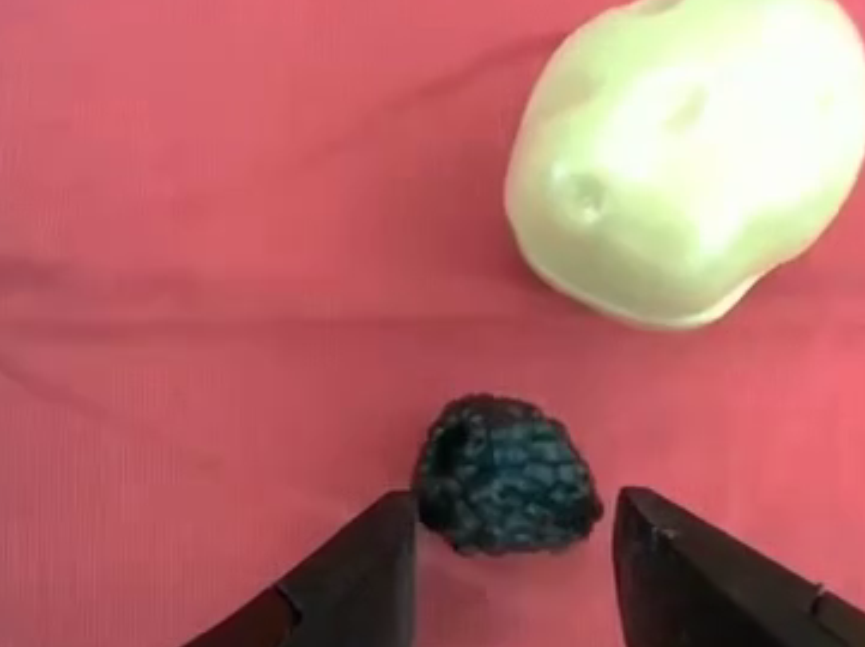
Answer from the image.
Query: Picture-wise, is the small dark berry @ (506, 475) up or down from the tan potato @ (693, 142)?
Result: down
Query: In the picture, would the small dark berry @ (506, 475) be moved right or left to get to the tan potato @ (693, 142)?
Result: right
